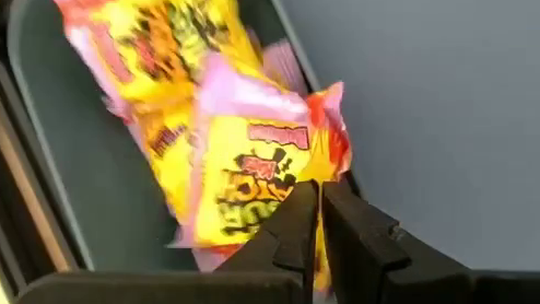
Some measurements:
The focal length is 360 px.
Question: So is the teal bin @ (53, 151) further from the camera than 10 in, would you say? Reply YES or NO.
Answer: NO

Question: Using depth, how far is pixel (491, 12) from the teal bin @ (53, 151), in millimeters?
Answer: 180 mm

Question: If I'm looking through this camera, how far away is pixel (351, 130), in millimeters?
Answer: 157 mm

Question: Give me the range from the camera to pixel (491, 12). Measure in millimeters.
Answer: 135 mm

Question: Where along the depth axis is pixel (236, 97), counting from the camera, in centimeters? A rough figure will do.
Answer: 12 cm

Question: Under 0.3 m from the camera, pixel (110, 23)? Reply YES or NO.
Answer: YES

